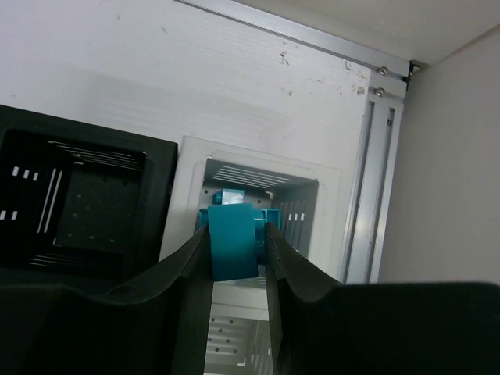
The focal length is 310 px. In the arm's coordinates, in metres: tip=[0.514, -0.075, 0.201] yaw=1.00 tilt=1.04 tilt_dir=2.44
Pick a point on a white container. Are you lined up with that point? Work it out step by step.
White container: pixel (258, 156)
Spot straight below the gripper: (240, 229)
Error right in the picture ≈ 0.019 m
Error up in the picture ≈ 0.047 m
Picture right, in the arm's axes = (cos(yaw), sin(yaw)) = (cos(1.00), sin(1.00)) = (0.540, 0.841)
Picture up, in the arm's axes = (-sin(yaw), cos(yaw)) = (-0.841, 0.540)
Move = error right × picture right + error up × picture up = 0.019 × (0.540, 0.841) + 0.047 × (-0.841, 0.540) = (-0.029, 0.041) m
Goal = tip + move = (0.514, -0.075) + (-0.029, 0.041) = (0.485, -0.034) m
Length of the move = √((-0.029)² + 0.041²) = 0.050 m
Lined up (within 0.02 m)? 0.050 ≥ 0.02, so no
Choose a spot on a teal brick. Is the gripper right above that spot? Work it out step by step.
Teal brick: pixel (233, 244)
Spot straight below the gripper: (240, 229)
Error right in the picture ≈ -0.005 m
Error up in the picture ≈ -0.007 m
Picture right, in the arm's axes = (cos(yaw), sin(yaw)) = (cos(1.00), sin(1.00)) = (0.540, 0.841)
Picture up, in the arm's axes = (-sin(yaw), cos(yaw)) = (-0.841, 0.540)
Move = error right × picture right + error up × picture up = -0.005 × (0.540, 0.841) + (-0.007) × (-0.841, 0.540) = (0.003, -0.008) m
Goal = tip + move = (0.514, -0.075) + (0.003, -0.008) = (0.517, -0.083) m
Length of the move = √(0.003² + (-0.008)²) = 0.009 m
Lined up (within 0.02 m)? 0.009 < 0.02, so yes
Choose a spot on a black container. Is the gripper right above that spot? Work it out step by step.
Black container: pixel (78, 140)
Spot straight below the gripper: (240, 229)
Error right in the picture ≈ -0.086 m
Error up in the picture ≈ 0.051 m
Picture right, in the arm's axes = (cos(yaw), sin(yaw)) = (cos(1.00), sin(1.00)) = (0.540, 0.841)
Picture up, in the arm's axes = (-sin(yaw), cos(yaw)) = (-0.841, 0.540)
Move = error right × picture right + error up × picture up = -0.086 × (0.540, 0.841) + 0.051 × (-0.841, 0.540) = (-0.089, -0.045) m
Goal = tip + move = (0.514, -0.075) + (-0.089, -0.045) = (0.425, -0.120) m
Length of the move = √((-0.089)² + (-0.045)²) = 0.100 m
Lined up (within 0.02 m)? 0.100 ≥ 0.02, so no
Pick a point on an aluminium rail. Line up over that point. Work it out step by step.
Aluminium rail: pixel (367, 179)
Spot straight below the gripper: (240, 229)
Error right in the picture ≈ 0.194 m
Error up in the picture ≈ 0.065 m
Picture right, in the arm's axes = (cos(yaw), sin(yaw)) = (cos(1.00), sin(1.00)) = (0.540, 0.841)
Picture up, in the arm's axes = (-sin(yaw), cos(yaw)) = (-0.841, 0.540)
Move = error right × picture right + error up × picture up = 0.194 × (0.540, 0.841) + 0.065 × (-0.841, 0.540) = (0.050, 0.198) m
Goal = tip + move = (0.514, -0.075) + (0.050, 0.198) = (0.564, 0.123) m
Length of the move = √(0.050² + 0.198²) = 0.204 m
Lined up before the move (within 0.02 m)? 0.204 ≥ 0.02, so no
